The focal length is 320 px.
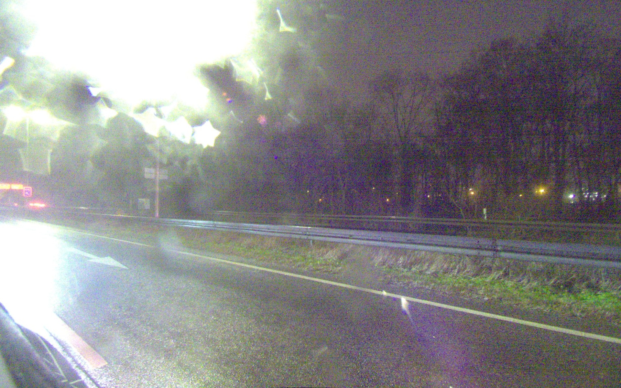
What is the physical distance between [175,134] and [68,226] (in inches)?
1237

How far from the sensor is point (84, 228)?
17302 mm

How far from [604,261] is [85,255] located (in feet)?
35.6

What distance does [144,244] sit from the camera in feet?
34.4

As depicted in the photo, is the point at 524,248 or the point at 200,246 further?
the point at 200,246

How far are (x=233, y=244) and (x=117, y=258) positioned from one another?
2.97 meters

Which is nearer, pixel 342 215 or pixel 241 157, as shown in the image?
pixel 342 215

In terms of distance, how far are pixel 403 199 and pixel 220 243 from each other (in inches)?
561

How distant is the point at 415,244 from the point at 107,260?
7228 mm

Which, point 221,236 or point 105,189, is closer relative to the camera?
point 221,236

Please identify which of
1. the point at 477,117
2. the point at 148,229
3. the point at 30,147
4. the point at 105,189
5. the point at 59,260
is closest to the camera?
the point at 59,260

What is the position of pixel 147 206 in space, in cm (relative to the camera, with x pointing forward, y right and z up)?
(4019, -1969, -169)

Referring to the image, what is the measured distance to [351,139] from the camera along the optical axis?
26.6 m

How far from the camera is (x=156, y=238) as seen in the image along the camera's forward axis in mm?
11999

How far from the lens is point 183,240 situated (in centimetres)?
1112

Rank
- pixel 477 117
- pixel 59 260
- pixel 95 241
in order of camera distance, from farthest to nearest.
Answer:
pixel 477 117
pixel 95 241
pixel 59 260

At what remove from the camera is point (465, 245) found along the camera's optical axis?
5.51 metres

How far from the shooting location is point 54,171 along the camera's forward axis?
3456 cm

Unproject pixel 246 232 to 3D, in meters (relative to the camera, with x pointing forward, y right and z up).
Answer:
(9.34, -1.70, -1.13)

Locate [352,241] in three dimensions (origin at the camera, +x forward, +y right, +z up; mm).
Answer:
(6953, 1013, -1023)

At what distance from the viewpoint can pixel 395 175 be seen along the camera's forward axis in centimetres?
4020

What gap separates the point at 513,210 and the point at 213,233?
14.8 metres

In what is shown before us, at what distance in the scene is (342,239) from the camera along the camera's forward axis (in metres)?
7.17
